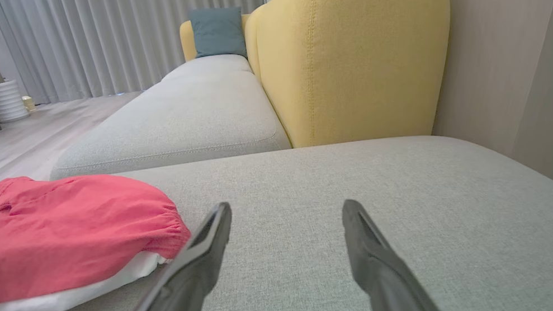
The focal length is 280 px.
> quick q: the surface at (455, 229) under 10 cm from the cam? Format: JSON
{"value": false}
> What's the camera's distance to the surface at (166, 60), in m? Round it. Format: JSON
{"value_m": 3.59}
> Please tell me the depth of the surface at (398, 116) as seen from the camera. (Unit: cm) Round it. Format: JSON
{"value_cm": 59}
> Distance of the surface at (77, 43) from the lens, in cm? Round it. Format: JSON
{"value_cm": 335}
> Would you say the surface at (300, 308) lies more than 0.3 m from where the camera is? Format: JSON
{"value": false}
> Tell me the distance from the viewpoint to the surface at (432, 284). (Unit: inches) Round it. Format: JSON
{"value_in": 8}
